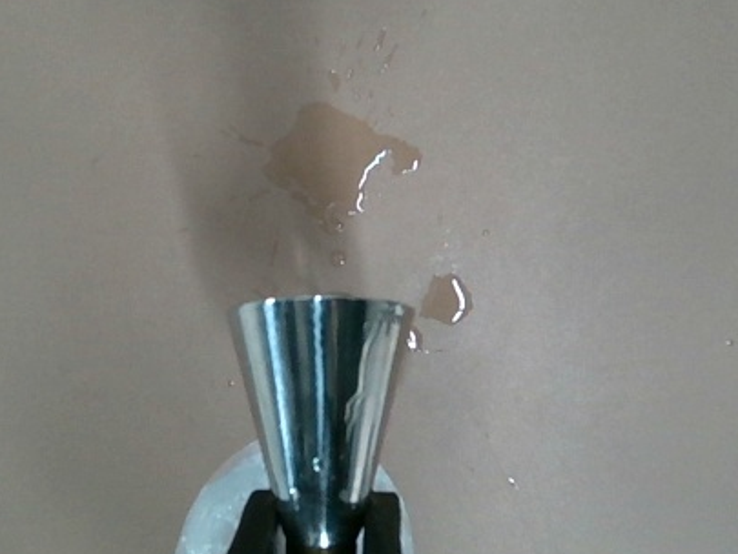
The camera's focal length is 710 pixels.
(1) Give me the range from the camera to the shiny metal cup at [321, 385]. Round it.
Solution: around 14 cm
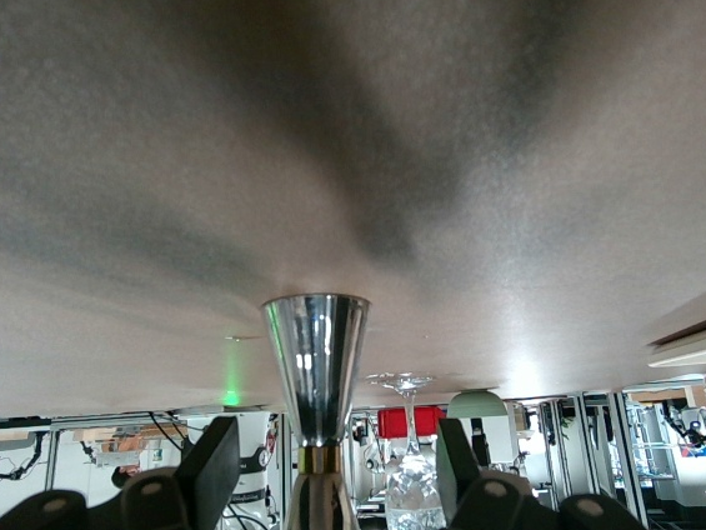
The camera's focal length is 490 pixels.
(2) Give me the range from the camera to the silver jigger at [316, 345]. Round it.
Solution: around 16 cm
